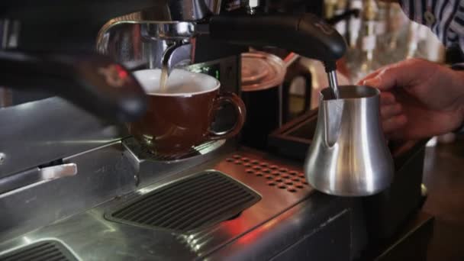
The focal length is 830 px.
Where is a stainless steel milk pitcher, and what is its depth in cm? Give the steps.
Position in the image: (349, 145)
Edges: (348, 195), (350, 85)
Size in pixels = sqrt((350 - 348)^2 + (195 - 85)^2) = 110 px
Real size: about 10.3 cm
Depth = focal length * real size / size in pixels = 830 * 10.3 / 110 = 77.7 cm
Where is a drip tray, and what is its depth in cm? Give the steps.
Position in the image: (188, 204)
Edges: (105, 217), (256, 193)
Size in pixels = sqrt((256 - 105)^2 + (217 - 193)^2) = 153 px
Real size: about 15.2 cm
Depth = focal length * real size / size in pixels = 830 * 15.2 / 153 = 82.5 cm
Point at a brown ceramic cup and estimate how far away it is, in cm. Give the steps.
Position in the image: (182, 112)
Edges: (129, 124), (242, 101)
Size in pixels = sqrt((242 - 129)^2 + (124 - 101)^2) = 115 px
Real size: about 10.8 cm
Depth = focal length * real size / size in pixels = 830 * 10.8 / 115 = 77.9 cm
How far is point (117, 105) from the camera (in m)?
0.513
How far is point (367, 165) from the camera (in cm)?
77.6
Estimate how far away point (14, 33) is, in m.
0.637
